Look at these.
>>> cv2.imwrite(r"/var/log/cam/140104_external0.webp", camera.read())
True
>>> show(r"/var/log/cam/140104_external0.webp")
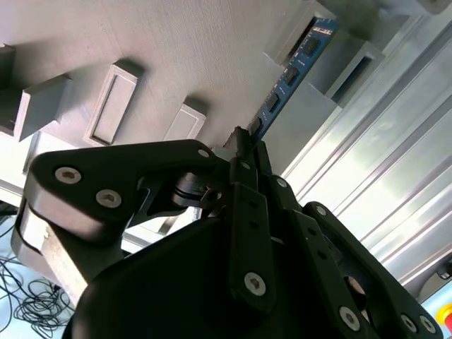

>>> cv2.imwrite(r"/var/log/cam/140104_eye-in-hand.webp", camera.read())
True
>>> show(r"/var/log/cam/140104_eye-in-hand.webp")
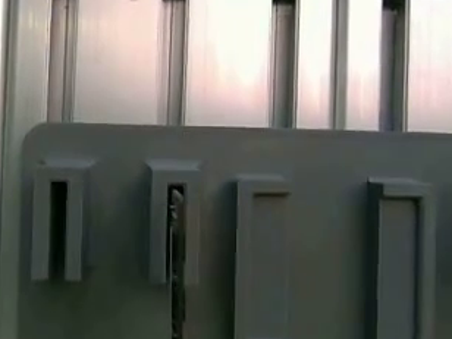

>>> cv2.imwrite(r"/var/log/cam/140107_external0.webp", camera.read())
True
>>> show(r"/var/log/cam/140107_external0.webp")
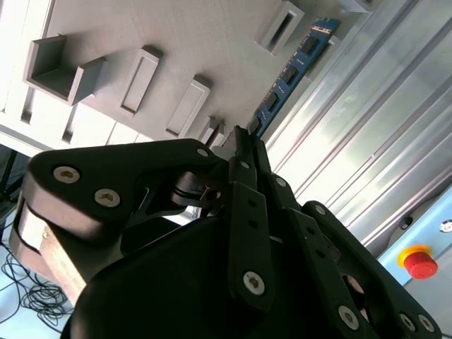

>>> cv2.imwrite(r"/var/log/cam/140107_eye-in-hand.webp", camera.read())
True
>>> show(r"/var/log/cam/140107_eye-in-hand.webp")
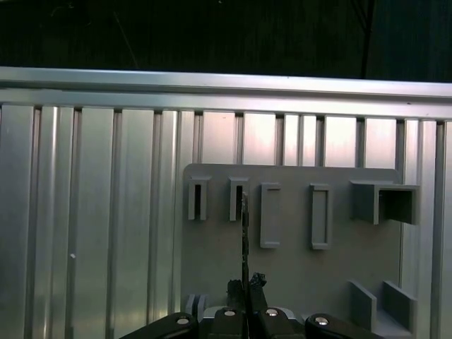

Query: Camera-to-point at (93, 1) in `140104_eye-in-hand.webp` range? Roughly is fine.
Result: 20 cm.
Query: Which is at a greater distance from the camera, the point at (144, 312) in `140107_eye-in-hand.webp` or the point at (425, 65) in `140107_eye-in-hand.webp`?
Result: The point at (425, 65) in `140107_eye-in-hand.webp`.
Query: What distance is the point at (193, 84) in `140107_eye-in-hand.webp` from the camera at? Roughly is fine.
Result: 27 cm.
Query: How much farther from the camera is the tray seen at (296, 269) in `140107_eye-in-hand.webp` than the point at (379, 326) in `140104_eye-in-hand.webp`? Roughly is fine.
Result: 6 cm.
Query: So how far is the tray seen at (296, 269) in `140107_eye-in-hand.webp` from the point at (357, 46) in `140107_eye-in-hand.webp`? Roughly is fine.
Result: 109 cm.
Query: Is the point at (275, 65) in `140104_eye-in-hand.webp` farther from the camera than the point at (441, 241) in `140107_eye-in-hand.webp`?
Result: No.
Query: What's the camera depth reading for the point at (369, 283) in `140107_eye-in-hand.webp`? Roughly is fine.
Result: 26 cm.
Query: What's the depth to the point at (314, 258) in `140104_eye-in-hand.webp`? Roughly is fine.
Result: 21 cm.
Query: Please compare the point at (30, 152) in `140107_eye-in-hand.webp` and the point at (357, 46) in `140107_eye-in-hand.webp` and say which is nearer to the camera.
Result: The point at (30, 152) in `140107_eye-in-hand.webp`.
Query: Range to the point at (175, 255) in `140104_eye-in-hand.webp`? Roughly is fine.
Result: 18 cm.
